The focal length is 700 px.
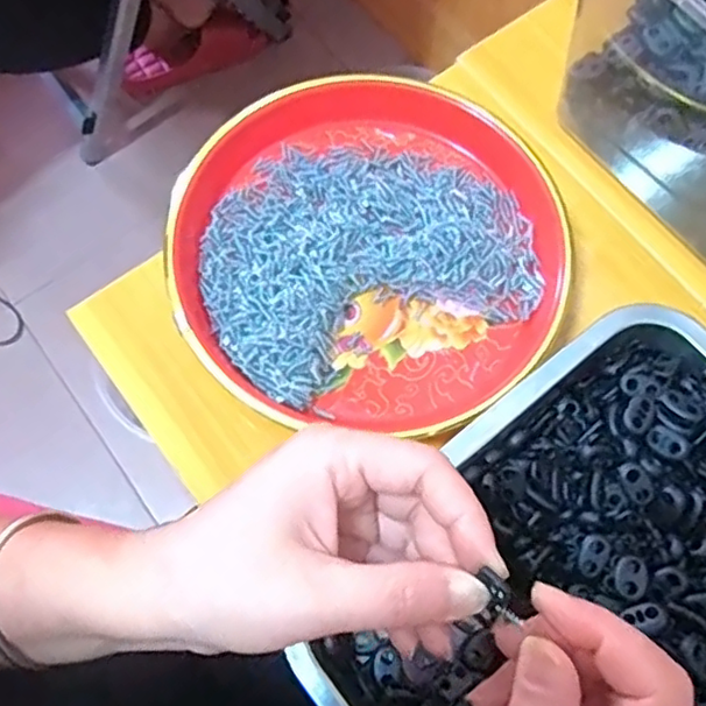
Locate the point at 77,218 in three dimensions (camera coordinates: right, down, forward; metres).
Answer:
(-0.405, -0.198, 1.031)

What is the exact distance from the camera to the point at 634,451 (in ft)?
1.139

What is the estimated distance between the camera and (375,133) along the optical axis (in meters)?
0.449

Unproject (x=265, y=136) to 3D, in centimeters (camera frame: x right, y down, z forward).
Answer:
(-5.4, -13.4, 43.4)

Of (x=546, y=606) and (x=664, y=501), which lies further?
(x=664, y=501)

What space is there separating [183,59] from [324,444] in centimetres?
104.4

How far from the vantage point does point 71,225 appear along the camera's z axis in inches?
40.57

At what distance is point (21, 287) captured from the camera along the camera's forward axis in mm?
1012

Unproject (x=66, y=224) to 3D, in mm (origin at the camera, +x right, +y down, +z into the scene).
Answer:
(-420, -189, 1029)

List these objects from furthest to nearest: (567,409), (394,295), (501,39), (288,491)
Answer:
(501,39) → (394,295) → (567,409) → (288,491)

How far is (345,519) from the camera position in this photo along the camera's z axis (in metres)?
0.241

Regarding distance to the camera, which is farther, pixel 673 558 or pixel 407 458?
pixel 673 558

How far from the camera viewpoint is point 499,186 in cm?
43.6

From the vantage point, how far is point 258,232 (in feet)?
1.337

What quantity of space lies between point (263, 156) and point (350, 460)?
0.272m

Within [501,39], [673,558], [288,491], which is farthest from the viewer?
[501,39]

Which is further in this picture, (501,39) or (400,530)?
(501,39)

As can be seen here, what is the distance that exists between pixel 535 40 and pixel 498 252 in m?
0.184

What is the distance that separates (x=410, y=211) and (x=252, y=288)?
10.6 centimetres

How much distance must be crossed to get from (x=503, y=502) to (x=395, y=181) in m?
0.205

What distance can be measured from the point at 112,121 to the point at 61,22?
0.633 ft

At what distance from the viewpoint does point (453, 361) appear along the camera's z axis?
0.397 m

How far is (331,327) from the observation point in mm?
395
